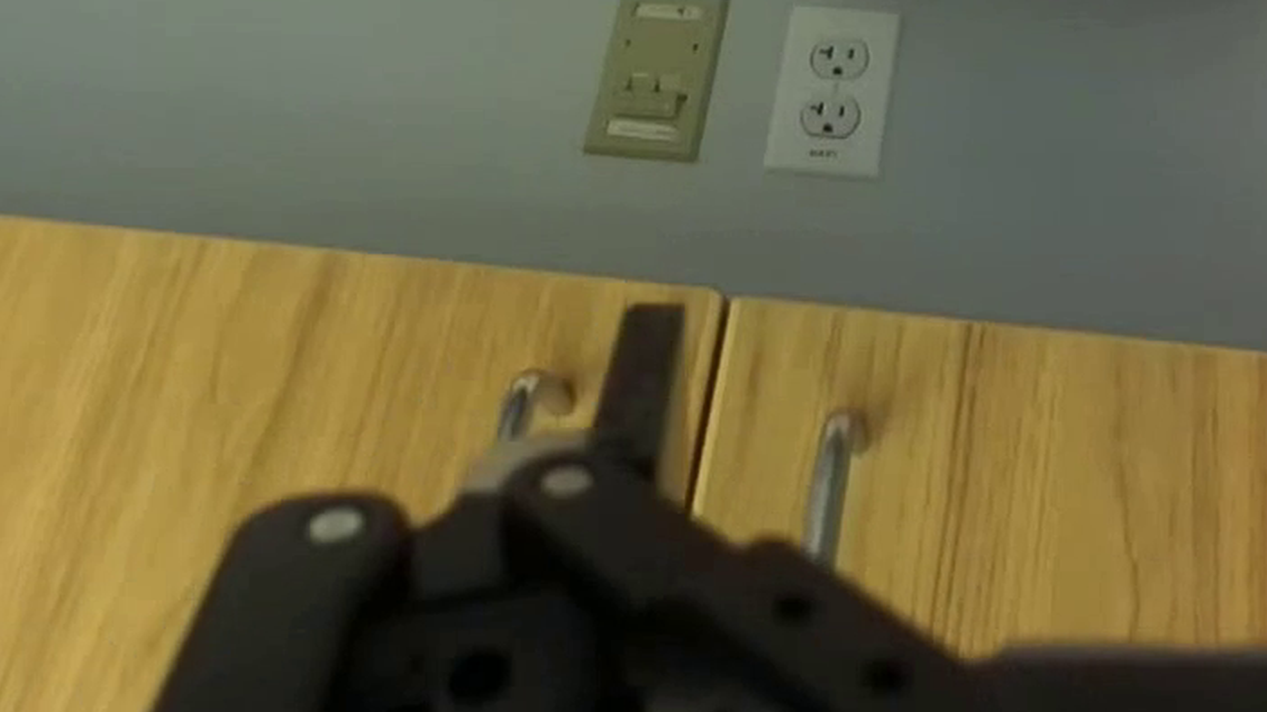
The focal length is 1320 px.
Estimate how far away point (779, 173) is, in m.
0.768
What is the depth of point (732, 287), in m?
0.744
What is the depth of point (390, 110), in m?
0.829
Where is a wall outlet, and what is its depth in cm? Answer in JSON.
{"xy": [831, 98], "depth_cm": 78.2}
